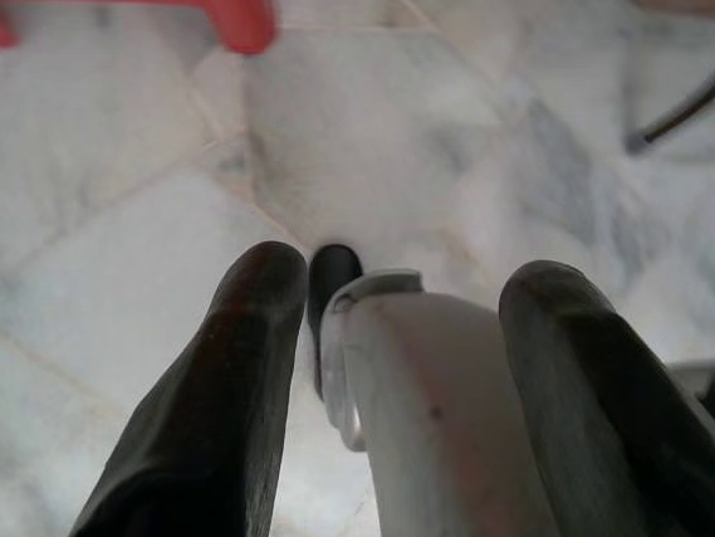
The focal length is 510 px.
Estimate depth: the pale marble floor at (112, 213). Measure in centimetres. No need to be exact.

60 cm.

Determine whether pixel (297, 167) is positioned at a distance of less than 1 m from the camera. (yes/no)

Yes.

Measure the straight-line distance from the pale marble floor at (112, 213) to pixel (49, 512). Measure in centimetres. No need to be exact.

36 cm.

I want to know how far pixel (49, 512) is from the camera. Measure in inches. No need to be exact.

24 in.

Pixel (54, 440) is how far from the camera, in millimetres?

609 mm.

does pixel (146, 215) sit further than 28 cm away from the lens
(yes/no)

Yes.

